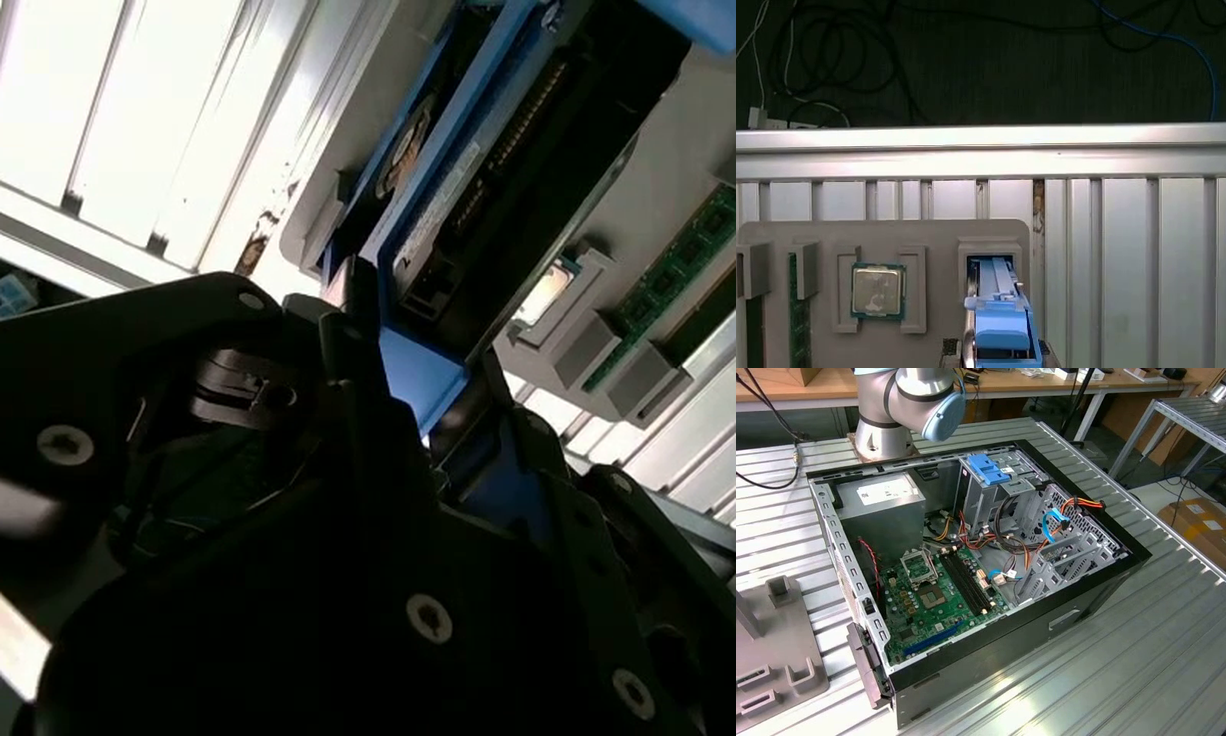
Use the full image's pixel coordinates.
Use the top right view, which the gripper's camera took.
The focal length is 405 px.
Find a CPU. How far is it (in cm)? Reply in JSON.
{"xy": [878, 290], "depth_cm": 27.0}
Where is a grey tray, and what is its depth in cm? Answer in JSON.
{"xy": [937, 242], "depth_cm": 27.9}
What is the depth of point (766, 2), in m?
1.16
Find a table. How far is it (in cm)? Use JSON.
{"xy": [1151, 256], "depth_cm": 28.4}
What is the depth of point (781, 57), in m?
1.15
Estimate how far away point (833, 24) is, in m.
1.14
